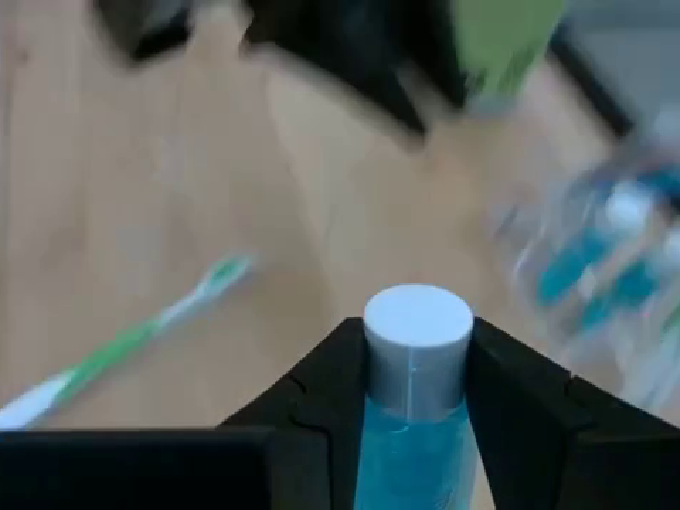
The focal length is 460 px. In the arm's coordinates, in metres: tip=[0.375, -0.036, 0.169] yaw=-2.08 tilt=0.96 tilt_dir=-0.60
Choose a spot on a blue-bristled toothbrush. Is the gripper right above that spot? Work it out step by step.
Blue-bristled toothbrush: pixel (55, 391)
Going straight down, the gripper lands at: (413, 336)
Offset right in the image: about -0.157 m
Offset up in the image: about 0.030 m (measured in the arm's xy plane; from this camera angle, the point appears below the landing spot)
Image right, in the arm's axes = (cos(yaw), sin(yaw)) = (cos(-2.08), sin(-2.08)) = (-0.487, -0.873)
Image up, in the arm's axes = (-sin(yaw), cos(yaw)) = (0.873, -0.487)
Move = offset right * image right + offset up * image up = -0.157 * (-0.487, -0.873) + 0.030 * (0.873, -0.487) = (0.103, 0.122) m
Goal = tip + move = (0.375, -0.036) + (0.103, 0.122) = (0.478, 0.086) m
Distance to move = sqrt(0.103^2 + 0.122^2) = 0.160 m
Lined up (within 0.02 m)? 0.160 >= 0.02, so no
